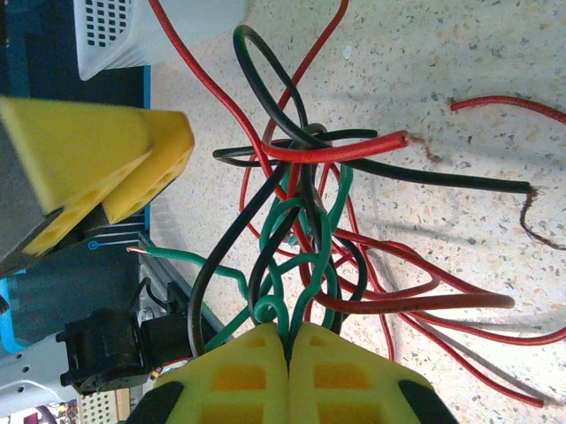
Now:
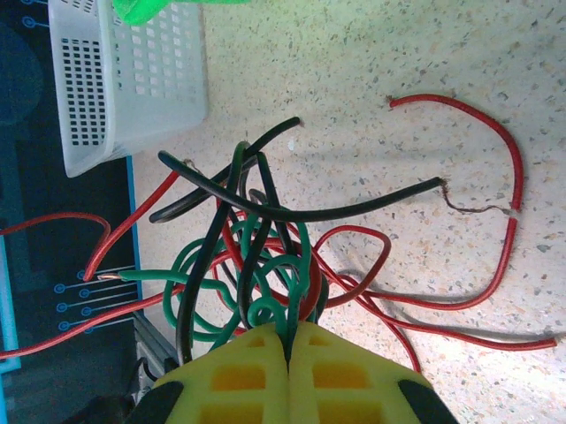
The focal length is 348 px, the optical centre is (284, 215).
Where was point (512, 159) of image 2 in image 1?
out of view
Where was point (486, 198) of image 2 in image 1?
out of view
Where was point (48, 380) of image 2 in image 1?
[52, 287]
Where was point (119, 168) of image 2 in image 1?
[136, 81]
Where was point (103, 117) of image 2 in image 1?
[123, 16]
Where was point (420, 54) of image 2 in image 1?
out of view
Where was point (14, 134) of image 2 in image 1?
[24, 24]
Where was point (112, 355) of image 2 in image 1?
[115, 273]
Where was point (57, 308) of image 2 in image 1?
hidden
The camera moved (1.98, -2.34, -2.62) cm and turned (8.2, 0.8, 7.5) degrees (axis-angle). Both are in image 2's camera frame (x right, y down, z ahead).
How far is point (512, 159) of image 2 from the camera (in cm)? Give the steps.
Match in image 1: out of view, so can't triangulate
Depth by eye ≈ 14.4 cm
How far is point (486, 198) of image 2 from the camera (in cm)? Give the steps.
Match in image 1: out of view, so can't triangulate
Depth by eye ≈ 15.4 cm
